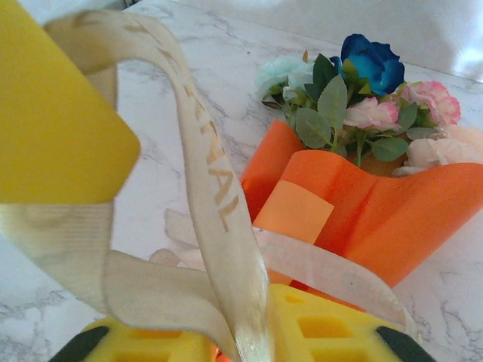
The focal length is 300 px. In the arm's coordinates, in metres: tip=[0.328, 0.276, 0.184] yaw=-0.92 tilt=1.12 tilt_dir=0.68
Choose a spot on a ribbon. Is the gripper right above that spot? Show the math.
Ribbon: pixel (215, 188)
Where the gripper would land: (243, 298)
Error right in the image ≈ -0.004 m
Error up in the image ≈ 0.012 m
Image right, in the arm's axes = (cos(yaw), sin(yaw)) = (cos(-0.92), sin(-0.92)) = (0.606, -0.796)
Image up, in the arm's axes = (-sin(yaw), cos(yaw)) = (0.796, 0.606)
Move = error right · image right + error up · image up = -0.004 · (0.606, -0.796) + 0.012 · (0.796, 0.606) = (0.007, 0.010) m
New position = tip + move = (0.328, 0.276) + (0.007, 0.010) = (0.335, 0.286) m
Length of the move = √(0.007² + 0.010²) = 0.012 m
Lined up (within 0.02 m)? 0.012 < 0.02, so yes
